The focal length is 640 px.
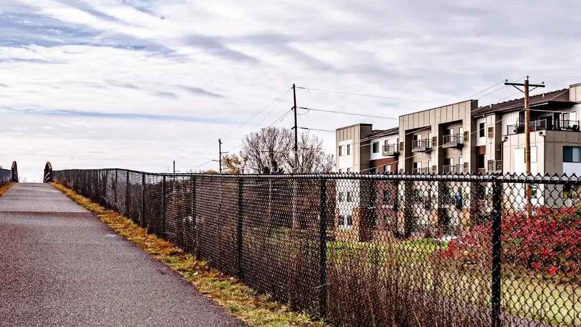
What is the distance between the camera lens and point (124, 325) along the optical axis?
22.7 ft

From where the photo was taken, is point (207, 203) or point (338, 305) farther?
point (207, 203)

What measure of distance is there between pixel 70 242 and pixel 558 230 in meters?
10.6

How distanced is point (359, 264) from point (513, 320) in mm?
1932

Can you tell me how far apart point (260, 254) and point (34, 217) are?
13.9 meters

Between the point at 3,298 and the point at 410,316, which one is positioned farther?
the point at 3,298

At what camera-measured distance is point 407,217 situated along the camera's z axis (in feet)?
18.7

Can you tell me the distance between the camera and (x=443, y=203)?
548 cm

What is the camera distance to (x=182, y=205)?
43.7ft

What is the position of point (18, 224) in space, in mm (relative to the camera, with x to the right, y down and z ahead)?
(-7231, 1646, 17794)

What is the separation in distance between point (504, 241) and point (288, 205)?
335cm

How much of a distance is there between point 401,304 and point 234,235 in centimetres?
455

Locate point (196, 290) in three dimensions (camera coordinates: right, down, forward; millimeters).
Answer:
(-1263, 1732, 8822)

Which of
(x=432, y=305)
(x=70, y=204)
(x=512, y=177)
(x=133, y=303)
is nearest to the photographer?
(x=512, y=177)

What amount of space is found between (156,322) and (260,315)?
1.11 metres

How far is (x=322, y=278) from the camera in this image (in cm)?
687

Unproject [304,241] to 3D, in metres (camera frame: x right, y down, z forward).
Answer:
(0.17, 0.90, 7.31)

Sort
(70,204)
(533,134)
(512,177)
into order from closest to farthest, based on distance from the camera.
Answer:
(512,177), (70,204), (533,134)

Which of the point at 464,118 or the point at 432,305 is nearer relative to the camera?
the point at 432,305

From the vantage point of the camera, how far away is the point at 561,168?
50634 mm

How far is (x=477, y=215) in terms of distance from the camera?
16.7ft

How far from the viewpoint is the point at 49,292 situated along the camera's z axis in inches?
344

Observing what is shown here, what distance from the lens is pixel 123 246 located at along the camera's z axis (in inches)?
541
